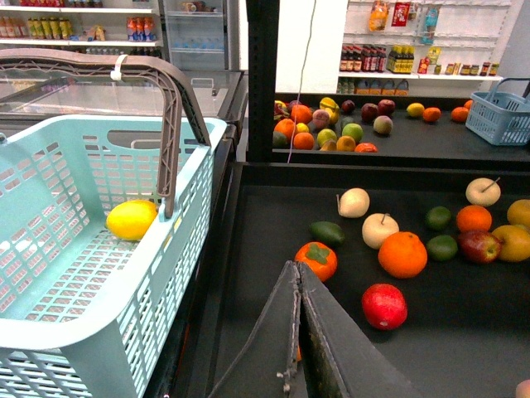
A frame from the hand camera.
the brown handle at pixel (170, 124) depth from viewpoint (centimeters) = 26.4
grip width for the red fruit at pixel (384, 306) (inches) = 2.9
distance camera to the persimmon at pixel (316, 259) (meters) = 0.656
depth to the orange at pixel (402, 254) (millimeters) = 672
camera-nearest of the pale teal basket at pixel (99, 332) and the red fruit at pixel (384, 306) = pale teal basket
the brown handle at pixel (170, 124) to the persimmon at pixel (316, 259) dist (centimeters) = 46.5
